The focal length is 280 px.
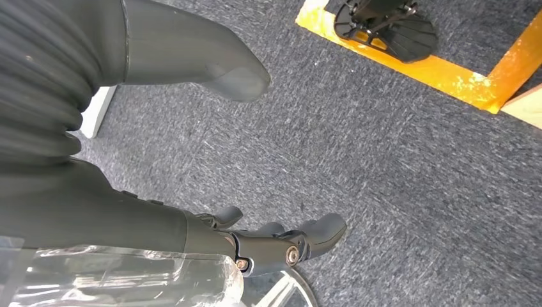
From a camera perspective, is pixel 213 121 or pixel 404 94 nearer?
pixel 404 94

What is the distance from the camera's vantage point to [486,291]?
59.1 centimetres

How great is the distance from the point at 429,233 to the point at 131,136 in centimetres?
103.9

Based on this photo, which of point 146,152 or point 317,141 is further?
point 146,152

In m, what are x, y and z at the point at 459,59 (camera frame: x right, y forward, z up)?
(0.422, 0.607, 0.219)

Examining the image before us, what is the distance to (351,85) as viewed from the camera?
710 mm

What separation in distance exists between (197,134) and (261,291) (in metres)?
0.539

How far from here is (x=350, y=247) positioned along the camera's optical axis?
2.351 feet

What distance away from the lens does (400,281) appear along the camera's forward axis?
2.182ft

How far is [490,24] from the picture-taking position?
1.907 feet

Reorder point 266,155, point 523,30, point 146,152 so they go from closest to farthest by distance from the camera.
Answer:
point 523,30 → point 266,155 → point 146,152

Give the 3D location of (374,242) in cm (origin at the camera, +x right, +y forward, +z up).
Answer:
(26.3, 69.0, -21.5)

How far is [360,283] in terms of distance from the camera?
0.706 metres

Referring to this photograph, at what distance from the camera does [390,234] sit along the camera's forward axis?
674mm

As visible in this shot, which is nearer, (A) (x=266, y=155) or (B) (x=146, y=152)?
(A) (x=266, y=155)

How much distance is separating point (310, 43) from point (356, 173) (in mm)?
374

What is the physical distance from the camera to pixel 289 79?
0.782 m

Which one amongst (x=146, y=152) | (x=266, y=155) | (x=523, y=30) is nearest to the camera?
(x=523, y=30)

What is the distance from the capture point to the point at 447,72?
61.6 cm

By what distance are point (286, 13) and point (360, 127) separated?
393mm

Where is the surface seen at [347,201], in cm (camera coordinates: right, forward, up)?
(20.2, 71.9, -11.5)

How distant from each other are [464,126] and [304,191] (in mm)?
408

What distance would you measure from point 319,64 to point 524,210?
560 millimetres
